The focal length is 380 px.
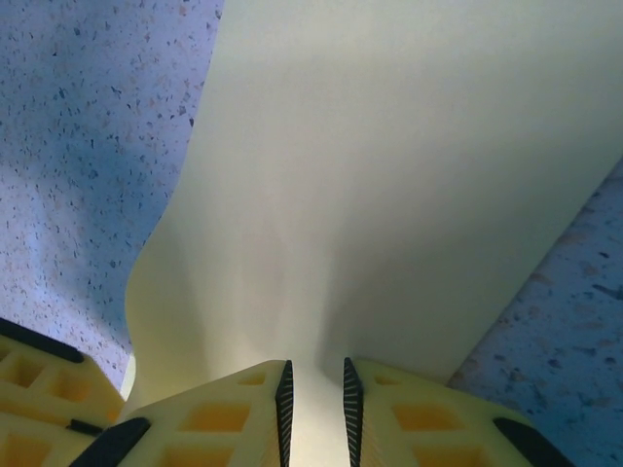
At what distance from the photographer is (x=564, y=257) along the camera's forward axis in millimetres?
68

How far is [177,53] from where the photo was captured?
0.380 ft

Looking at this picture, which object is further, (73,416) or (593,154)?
(73,416)

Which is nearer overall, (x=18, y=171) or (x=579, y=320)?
(x=579, y=320)

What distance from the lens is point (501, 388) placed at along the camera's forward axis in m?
0.078

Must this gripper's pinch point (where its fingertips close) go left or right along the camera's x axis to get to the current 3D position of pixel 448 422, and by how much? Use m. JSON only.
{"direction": "right", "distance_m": 0.022}

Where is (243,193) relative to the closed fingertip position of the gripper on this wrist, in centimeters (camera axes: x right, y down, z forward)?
(-2.1, -4.7, 1.6)

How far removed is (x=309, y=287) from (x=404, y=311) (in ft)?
0.086

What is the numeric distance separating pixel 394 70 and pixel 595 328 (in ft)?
0.206

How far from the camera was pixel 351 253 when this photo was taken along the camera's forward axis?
0.093m

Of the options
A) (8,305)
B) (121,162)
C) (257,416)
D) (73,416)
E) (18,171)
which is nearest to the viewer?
(257,416)

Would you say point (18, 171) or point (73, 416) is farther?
point (18, 171)

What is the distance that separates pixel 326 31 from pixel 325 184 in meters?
0.035

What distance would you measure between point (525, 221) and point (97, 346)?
0.579 ft

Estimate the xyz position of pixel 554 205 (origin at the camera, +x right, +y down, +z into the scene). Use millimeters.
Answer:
(44, -6, 68)

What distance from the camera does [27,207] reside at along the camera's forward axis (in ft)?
0.625

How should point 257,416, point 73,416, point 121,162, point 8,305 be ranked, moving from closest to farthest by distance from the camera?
point 257,416 < point 73,416 < point 121,162 < point 8,305

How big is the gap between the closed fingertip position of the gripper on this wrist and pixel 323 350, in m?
0.010

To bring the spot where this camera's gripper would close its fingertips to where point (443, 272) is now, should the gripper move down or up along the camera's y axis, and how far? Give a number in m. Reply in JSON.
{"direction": "up", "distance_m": 0.027}

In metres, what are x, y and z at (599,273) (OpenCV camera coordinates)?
(0.050, 0.006, 0.066)

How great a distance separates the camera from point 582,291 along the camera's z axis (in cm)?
6.8

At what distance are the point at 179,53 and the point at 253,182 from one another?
0.160 feet

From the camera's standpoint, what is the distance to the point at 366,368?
3.26 inches

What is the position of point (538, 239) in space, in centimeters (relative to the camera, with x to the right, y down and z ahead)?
(4.2, 0.0, 7.0)

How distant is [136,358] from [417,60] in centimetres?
14.7

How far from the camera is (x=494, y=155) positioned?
72mm

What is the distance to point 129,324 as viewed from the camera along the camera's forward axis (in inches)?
6.00
